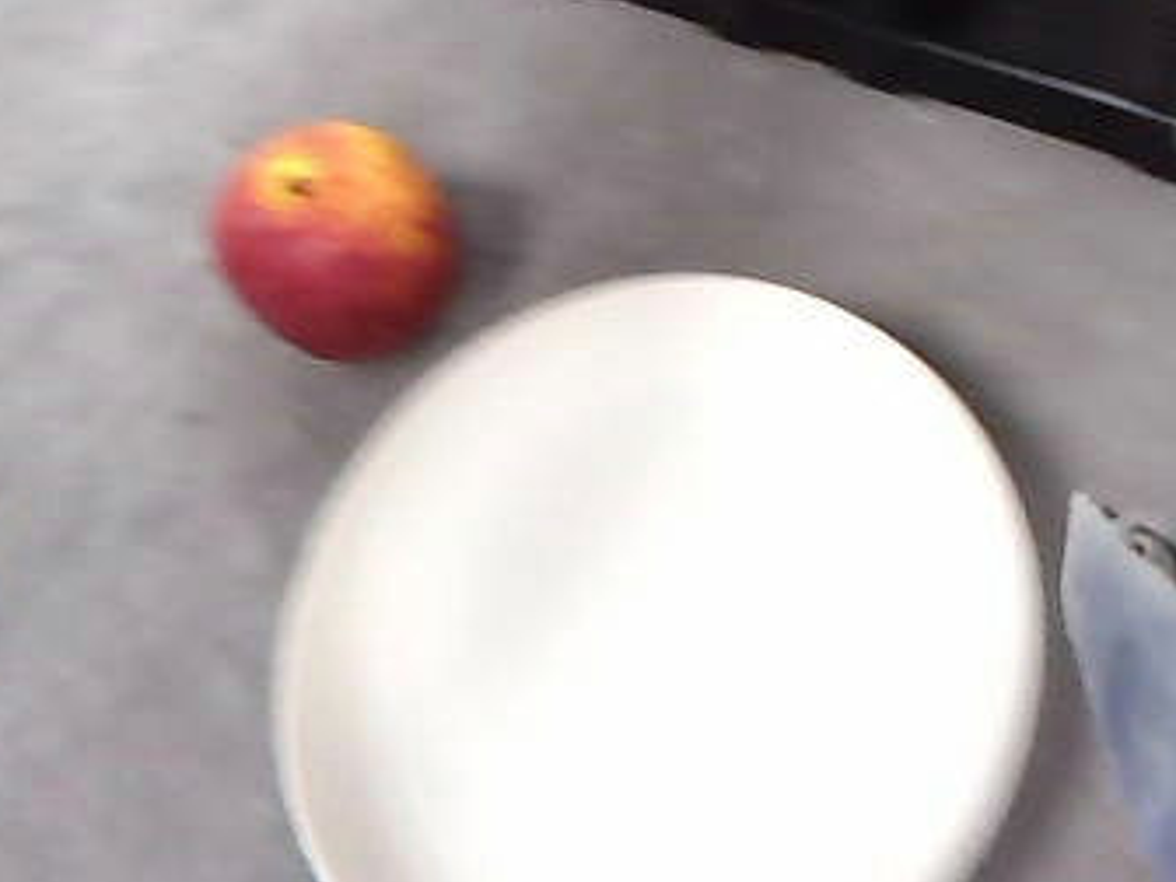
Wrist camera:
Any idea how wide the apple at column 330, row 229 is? 80 millimetres
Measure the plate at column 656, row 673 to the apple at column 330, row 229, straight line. 162 millimetres
